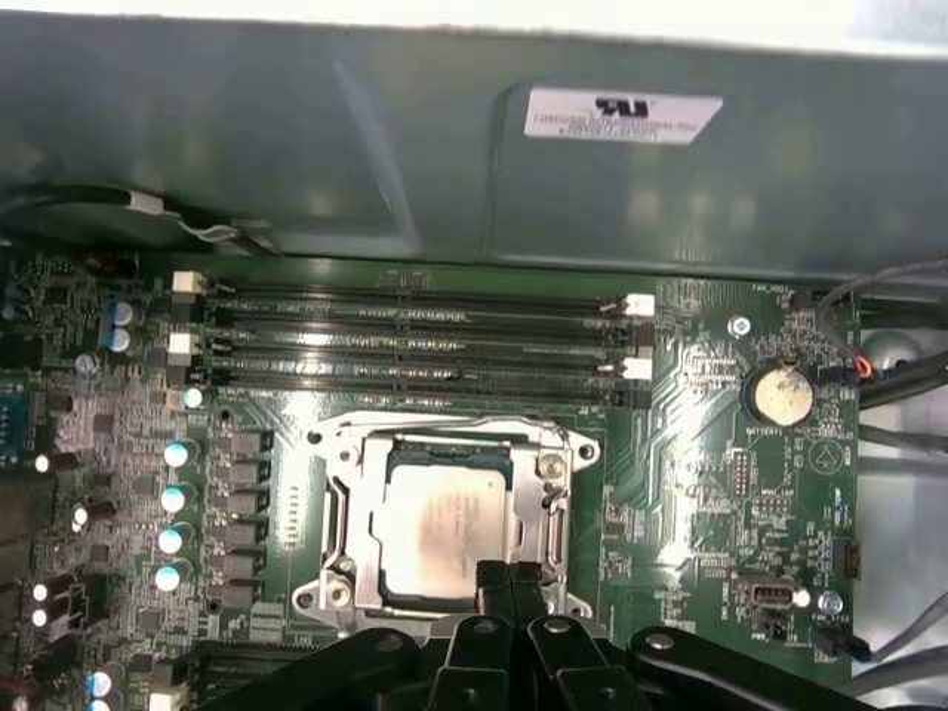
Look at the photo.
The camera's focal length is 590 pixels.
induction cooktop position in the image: no induction cooktop in view
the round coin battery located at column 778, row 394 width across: 2.3 cm
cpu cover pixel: column 556, row 496
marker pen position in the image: no marker pen in view
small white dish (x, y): not in this picture
